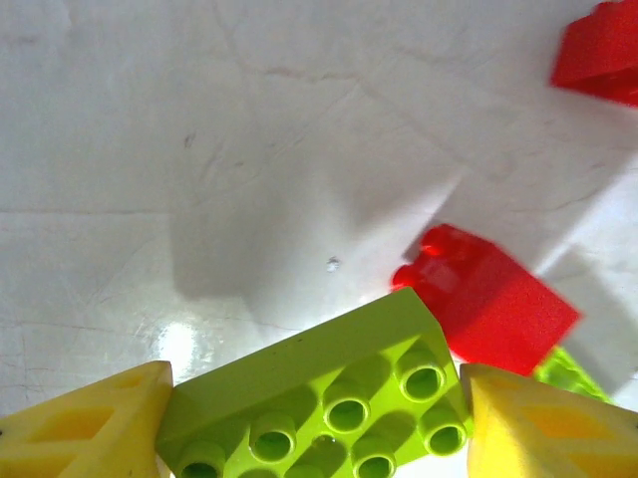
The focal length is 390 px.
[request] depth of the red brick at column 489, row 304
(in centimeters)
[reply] 10.8 cm
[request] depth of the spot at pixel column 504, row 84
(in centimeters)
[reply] 12.7 cm
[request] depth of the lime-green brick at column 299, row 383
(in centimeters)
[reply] 7.8 cm
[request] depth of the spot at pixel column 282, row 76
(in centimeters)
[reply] 11.9 cm
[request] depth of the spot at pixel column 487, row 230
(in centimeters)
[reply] 13.7 cm
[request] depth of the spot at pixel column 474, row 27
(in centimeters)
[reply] 12.2 cm
